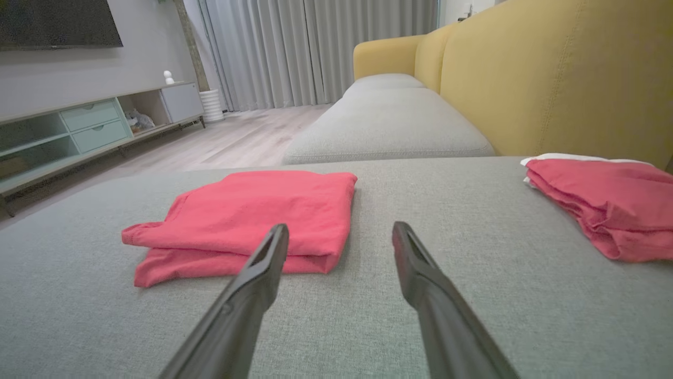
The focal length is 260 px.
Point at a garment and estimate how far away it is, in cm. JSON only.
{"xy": [253, 220], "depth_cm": 25.5}
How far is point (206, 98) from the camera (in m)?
3.020
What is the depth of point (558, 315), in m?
0.175
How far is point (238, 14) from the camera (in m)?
3.242
